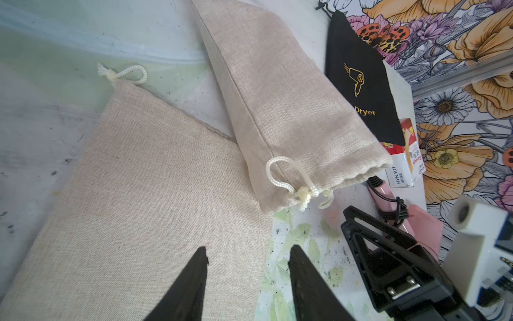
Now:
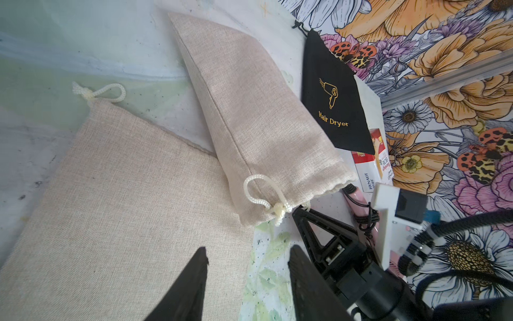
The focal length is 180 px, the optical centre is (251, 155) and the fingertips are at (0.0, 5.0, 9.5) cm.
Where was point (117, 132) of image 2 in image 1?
[139, 113]
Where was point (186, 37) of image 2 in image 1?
[206, 16]
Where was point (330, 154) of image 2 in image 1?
[363, 135]
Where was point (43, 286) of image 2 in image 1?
[73, 257]
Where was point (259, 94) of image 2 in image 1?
[282, 72]
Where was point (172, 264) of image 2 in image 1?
[191, 247]
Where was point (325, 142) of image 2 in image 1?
[357, 121]
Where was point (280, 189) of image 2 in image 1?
[306, 172]
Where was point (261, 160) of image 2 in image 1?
[284, 143]
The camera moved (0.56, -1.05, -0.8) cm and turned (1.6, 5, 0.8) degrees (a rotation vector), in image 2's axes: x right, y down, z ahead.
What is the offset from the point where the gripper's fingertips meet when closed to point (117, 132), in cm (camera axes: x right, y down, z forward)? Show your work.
In image 1: (139, 113)
Lens distortion: small, but non-square pixels can throw off triangulation
Estimated depth ≈ 17.0 cm
Right of the camera ≈ -12.6 cm
Down from the camera ≈ -2.0 cm
Offset = (right, down, depth) - fingertips = (-12.6, -2.0, 17.0) - (0.0, 5.0, 9.5) = (-12.6, -7.0, 7.5) cm
If I closed now, would that point be between the fingertips? no
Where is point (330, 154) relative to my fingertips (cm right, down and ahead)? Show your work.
In image 1: (363, 135)
Lens distortion: small
Corrected for the turn = (363, 135) rotated by (-1.6, -5, -0.8) degrees = (342, 140)
Disparity in y = 140 - 154 = -14 px
Pixels from centre = 140 - 155 = -15 px
Depth = (focal length · move down - pixels from centre · move ahead) / disparity = (180 · (-1.05) - (-15) · (-0.8)) / (-14) = (-189 - 12) / (-14) = -201 / (-14) = 14.4 cm
Right of the camera = (x - centre x) · depth / focal length = (330 - 251) · 14.4 / 180 = 6.3 cm
Down from the camera = (y - centre y) · depth / focal length = (154 - 155) · 14.4 / 180 = -0.1 cm
Offset = (right, down, depth) - fingertips = (6.3, -0.1, 14.4) - (0.0, 5.0, 9.5) = (6.3, -5.1, 4.9) cm
If I closed now, would that point be between the fingertips? no
